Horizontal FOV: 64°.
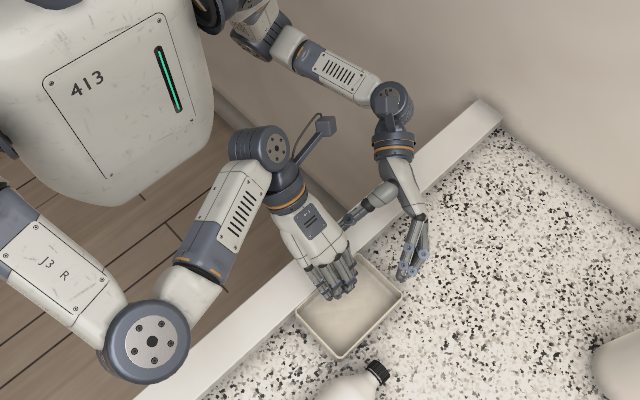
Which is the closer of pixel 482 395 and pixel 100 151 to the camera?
pixel 100 151

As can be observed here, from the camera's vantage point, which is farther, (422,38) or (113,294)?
(422,38)

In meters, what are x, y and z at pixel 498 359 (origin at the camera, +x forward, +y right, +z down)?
(0.760, 0.266, 0.238)

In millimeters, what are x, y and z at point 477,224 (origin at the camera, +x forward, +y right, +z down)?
(864, 267, 41)

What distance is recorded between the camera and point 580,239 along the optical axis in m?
0.86

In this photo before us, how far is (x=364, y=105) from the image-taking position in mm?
788

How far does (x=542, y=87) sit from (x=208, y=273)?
61.8 centimetres

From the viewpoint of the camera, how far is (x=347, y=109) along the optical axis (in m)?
1.35

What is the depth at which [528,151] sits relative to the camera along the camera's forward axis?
0.94m

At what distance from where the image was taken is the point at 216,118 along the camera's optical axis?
6.739 feet

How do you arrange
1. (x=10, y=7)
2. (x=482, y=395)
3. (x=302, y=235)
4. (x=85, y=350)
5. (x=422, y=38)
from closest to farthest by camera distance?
1. (x=10, y=7)
2. (x=302, y=235)
3. (x=482, y=395)
4. (x=422, y=38)
5. (x=85, y=350)

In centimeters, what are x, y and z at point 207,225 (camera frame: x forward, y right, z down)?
(56.5, -12.4, 2.8)

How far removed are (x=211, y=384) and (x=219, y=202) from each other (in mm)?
286

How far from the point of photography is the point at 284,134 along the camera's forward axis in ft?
2.08

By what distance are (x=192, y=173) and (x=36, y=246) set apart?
4.904ft

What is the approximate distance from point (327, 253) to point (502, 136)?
1.522 ft

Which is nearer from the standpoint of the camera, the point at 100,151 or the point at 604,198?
the point at 100,151

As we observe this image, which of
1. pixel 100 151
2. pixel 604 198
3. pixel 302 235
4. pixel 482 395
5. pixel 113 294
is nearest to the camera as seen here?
pixel 113 294

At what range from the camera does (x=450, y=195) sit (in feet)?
2.92

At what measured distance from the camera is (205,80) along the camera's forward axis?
0.64m

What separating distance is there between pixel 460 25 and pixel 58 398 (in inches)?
60.23

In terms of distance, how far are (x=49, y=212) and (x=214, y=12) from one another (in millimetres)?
1575

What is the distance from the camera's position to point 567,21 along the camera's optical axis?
0.73 meters
